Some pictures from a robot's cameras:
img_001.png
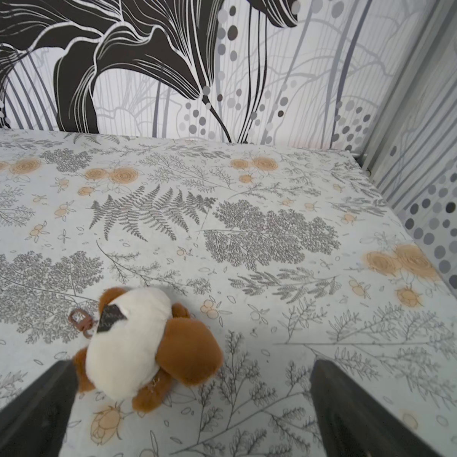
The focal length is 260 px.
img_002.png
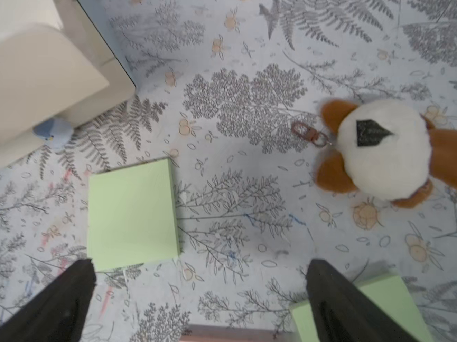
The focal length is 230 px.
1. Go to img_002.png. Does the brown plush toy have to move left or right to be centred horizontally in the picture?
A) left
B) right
A)
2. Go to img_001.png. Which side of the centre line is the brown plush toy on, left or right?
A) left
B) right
A)
